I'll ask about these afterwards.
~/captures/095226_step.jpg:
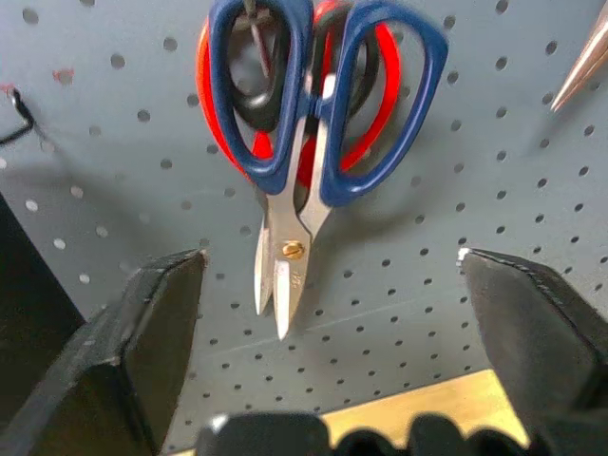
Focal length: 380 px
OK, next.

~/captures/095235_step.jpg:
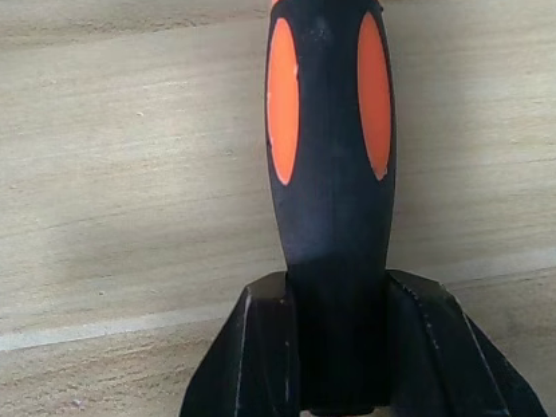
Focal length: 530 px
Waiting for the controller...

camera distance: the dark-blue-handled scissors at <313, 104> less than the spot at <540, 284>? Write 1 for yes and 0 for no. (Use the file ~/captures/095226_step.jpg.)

0

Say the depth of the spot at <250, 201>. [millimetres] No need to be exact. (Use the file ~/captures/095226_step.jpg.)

Estimated at 197 millimetres.

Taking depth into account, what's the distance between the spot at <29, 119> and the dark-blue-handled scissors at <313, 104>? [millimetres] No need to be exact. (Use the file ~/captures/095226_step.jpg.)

Roughly 128 millimetres in a straight line.

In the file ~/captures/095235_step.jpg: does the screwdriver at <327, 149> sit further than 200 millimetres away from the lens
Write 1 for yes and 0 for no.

0

